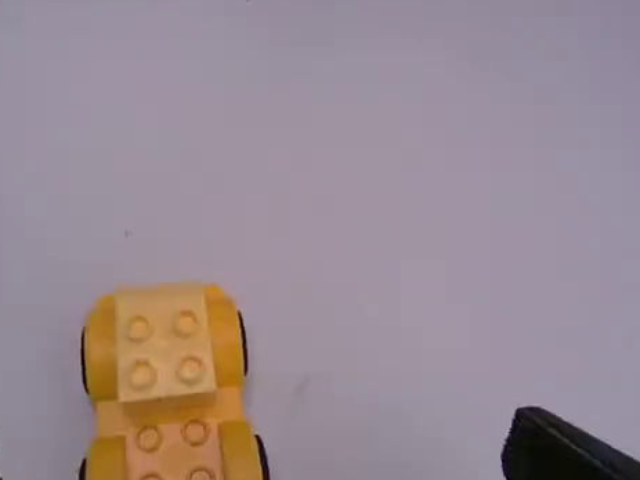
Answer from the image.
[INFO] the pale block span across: 3.1 centimeters.
